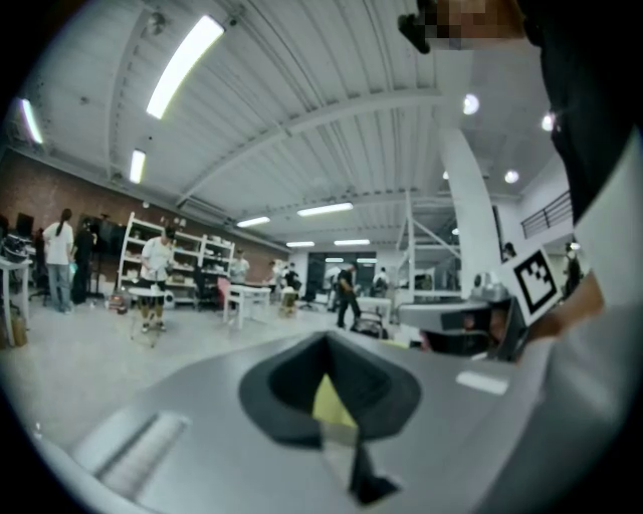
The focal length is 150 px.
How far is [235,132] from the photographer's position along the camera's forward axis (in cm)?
152.8

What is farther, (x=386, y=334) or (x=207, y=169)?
(x=207, y=169)

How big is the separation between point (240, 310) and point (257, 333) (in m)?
0.536

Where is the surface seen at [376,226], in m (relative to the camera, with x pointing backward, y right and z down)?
(-4.605, 1.654, -0.990)

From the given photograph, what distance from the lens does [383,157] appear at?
6.353 ft

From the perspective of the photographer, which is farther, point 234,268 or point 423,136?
point 234,268

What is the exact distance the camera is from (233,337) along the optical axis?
6.942ft

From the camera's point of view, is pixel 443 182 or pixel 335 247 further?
pixel 335 247

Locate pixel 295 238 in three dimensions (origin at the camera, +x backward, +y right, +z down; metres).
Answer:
(-5.916, -1.125, -0.759)

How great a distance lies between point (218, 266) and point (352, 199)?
4.191 meters

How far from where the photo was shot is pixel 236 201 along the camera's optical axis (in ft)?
11.476

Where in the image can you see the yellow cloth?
(332,402)

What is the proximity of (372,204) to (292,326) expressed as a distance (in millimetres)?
3169

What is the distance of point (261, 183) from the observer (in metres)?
2.777

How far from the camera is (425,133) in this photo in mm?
1358

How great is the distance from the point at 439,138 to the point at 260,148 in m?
2.135

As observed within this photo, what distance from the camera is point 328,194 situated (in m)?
3.038

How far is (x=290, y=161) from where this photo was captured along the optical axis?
2.183 metres
